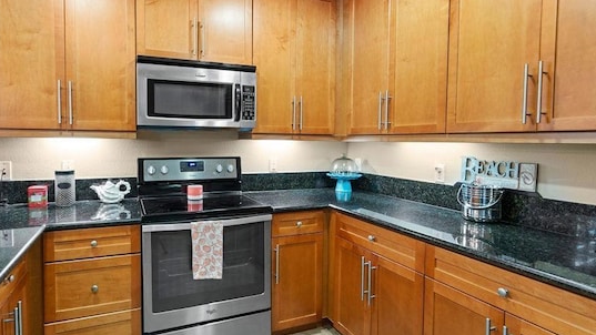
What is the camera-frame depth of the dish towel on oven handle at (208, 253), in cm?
191.1
